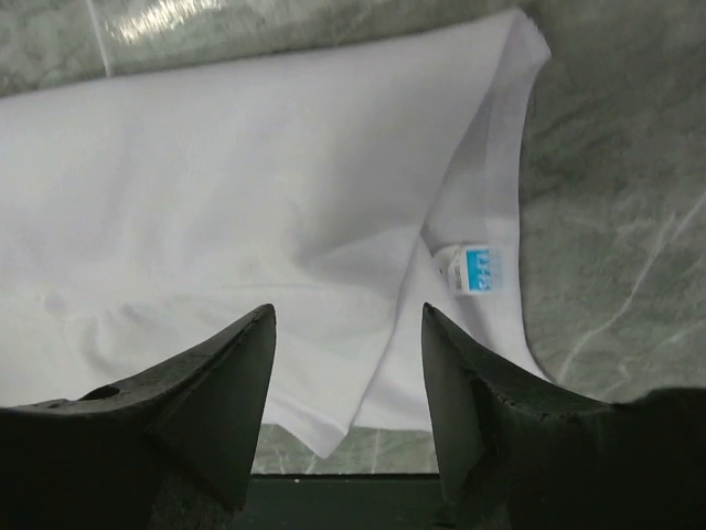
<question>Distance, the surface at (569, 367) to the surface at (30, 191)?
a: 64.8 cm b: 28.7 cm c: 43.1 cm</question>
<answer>b: 28.7 cm</answer>
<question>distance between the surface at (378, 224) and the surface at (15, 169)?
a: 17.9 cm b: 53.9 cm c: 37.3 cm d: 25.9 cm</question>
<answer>a: 17.9 cm</answer>
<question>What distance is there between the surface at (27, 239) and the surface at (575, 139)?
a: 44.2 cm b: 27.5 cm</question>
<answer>b: 27.5 cm</answer>
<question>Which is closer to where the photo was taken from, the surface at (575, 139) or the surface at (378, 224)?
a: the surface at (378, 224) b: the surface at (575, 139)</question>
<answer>b: the surface at (575, 139)</answer>
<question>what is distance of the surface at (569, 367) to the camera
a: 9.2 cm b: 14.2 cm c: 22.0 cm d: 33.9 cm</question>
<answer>c: 22.0 cm</answer>
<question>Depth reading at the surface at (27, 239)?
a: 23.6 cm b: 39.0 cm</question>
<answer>a: 23.6 cm</answer>
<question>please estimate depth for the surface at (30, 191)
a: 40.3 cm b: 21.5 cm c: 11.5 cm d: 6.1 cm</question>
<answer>b: 21.5 cm</answer>
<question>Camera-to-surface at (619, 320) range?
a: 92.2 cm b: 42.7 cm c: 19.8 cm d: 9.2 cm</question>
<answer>c: 19.8 cm</answer>
